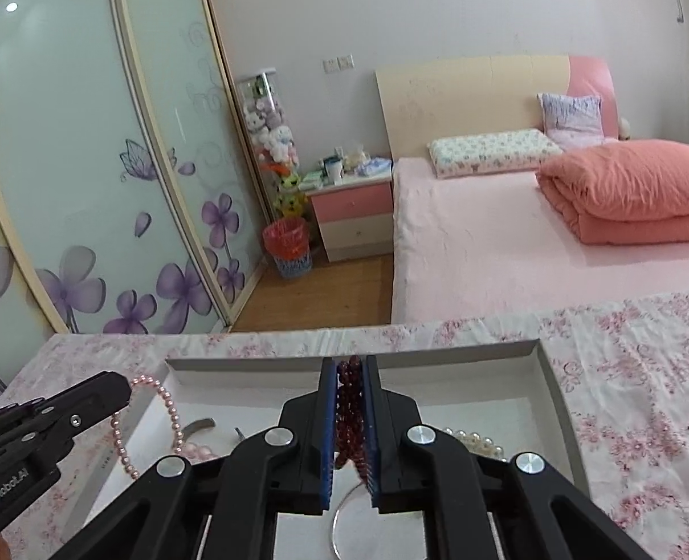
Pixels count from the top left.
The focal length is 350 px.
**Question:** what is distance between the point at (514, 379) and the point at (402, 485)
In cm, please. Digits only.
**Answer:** 20.0

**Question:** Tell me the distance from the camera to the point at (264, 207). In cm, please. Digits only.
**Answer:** 226.6

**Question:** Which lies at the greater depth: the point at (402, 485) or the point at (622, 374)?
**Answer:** point at (622, 374)

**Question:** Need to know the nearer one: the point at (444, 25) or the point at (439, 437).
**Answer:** point at (439, 437)

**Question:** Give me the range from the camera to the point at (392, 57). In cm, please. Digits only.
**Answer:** 171.3

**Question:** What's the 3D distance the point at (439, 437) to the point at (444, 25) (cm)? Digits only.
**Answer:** 216.4

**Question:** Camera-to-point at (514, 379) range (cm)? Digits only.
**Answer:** 22.8

